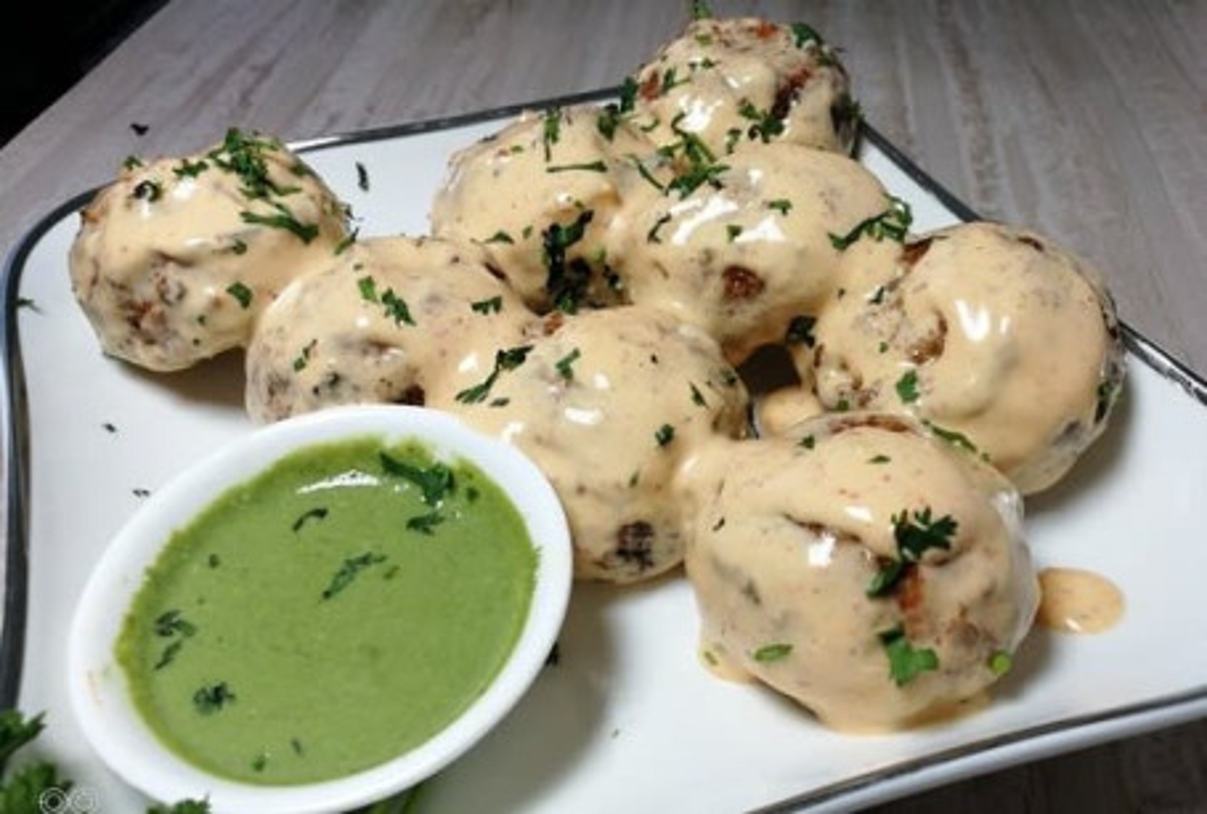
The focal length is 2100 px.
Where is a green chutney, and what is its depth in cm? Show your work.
Position in the image: (330, 611)
Endpoints: (139, 706), (521, 521)
Size in pixels = √((521 - 139)² + (706 - 521)²) = 424 px
Real size ≈ 5.9 cm
Distance = focal length × real size / size in pixels = 2100 × 5.9 / 424 = 29.2 cm
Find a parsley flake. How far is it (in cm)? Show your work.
Position in the image: (911, 547)
Endpoints: (868, 595), (945, 515)
Size in pixels = √((945 - 868)² + (595 - 515)²) = 111 px
Real size ≈ 1.5 cm
Distance = focal length × real size / size in pixels = 2100 × 1.5 / 111 = 28.4 cm
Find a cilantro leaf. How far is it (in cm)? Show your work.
Position in the image: (423, 478)
Endpoints: (380, 460), (452, 489)
Size in pixels = √((452 - 380)² + (489 - 460)²) = 78 px
Real size ≈ 1.1 cm
Distance = focal length × real size / size in pixels = 2100 × 1.1 / 78 = 29.6 cm
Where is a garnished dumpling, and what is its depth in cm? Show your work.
Position in the image: (860, 568)
Endpoints: (696, 521), (1030, 621)
Size in pixels = √((1030 - 696)² + (621 - 521)²) = 349 px
Real size ≈ 4.7 cm
Distance = focal length × real size / size in pixels = 2100 × 4.7 / 349 = 28.3 cm
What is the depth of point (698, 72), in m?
0.378
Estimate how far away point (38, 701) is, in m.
0.296
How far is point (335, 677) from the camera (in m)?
0.282
